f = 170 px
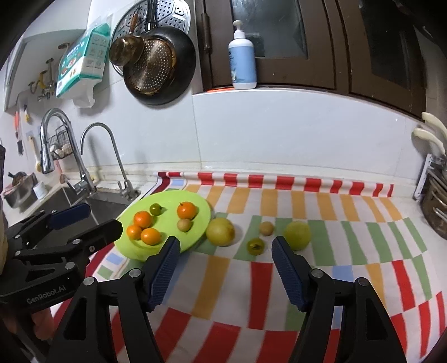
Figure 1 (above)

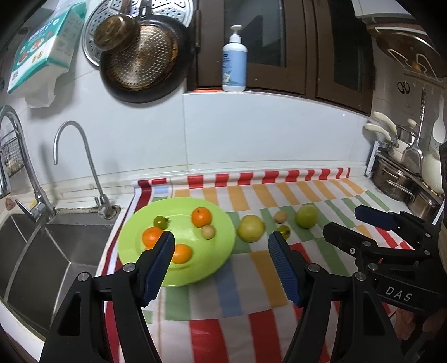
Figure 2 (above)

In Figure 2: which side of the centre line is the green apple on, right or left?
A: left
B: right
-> B
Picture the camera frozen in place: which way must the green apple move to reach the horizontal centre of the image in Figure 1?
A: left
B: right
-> A
